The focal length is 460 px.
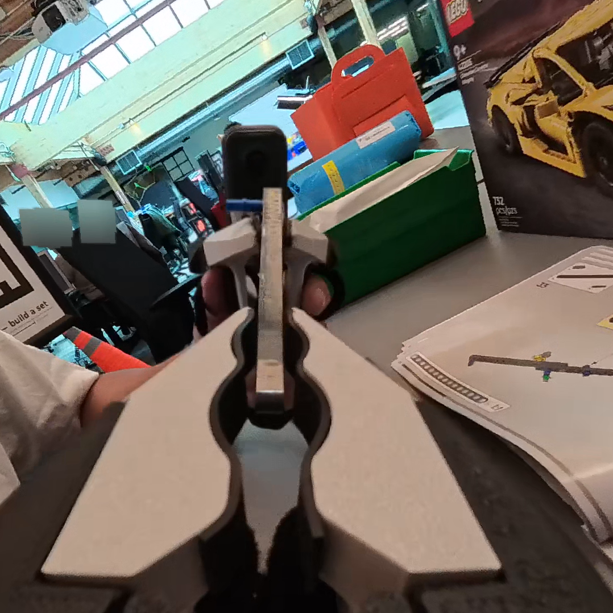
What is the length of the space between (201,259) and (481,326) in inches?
10.35

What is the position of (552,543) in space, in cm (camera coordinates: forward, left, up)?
(6.6, -3.6, -3.5)

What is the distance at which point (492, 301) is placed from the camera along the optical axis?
44.2 centimetres

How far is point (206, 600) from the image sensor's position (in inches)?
9.19

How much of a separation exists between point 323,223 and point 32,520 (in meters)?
0.530

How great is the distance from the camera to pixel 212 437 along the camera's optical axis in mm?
83

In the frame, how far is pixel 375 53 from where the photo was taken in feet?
4.726

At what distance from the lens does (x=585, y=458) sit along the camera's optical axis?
0.215 m

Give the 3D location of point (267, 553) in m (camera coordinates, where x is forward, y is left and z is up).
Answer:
(0.273, 0.025, -0.158)

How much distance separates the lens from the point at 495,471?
0.258 feet

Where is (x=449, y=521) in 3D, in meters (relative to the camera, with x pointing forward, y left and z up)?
(0.069, -0.022, -0.034)

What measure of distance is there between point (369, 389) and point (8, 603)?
0.237 ft

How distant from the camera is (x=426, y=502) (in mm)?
72

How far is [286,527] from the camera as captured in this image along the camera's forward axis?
0.944 feet

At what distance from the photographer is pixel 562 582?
2.39 inches
